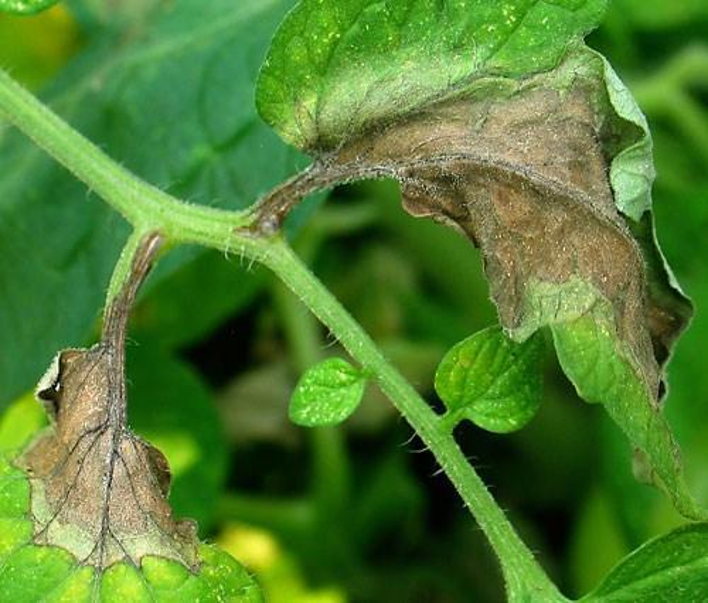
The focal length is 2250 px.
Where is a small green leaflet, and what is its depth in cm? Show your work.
Pixel: (492, 380)
Edges: (435, 388), (541, 375)
Size in the image = √((541 - 435)² + (388 - 375)²) = 107 px
Real size ≈ 1.2 cm
Distance = focal length · real size / size in the image = 2250 · 1.2 / 107 = 25.2 cm
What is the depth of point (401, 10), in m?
0.25
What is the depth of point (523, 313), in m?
0.24
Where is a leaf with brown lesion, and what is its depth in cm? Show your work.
Pixel: (538, 231)
Edges: (432, 104), (700, 515)
Size in the image = √((700 - 432)² + (515 - 104)²) = 491 px
Real size ≈ 5.4 cm
Distance = focal length · real size / size in the image = 2250 · 5.4 / 491 = 24.7 cm
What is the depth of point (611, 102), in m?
0.24
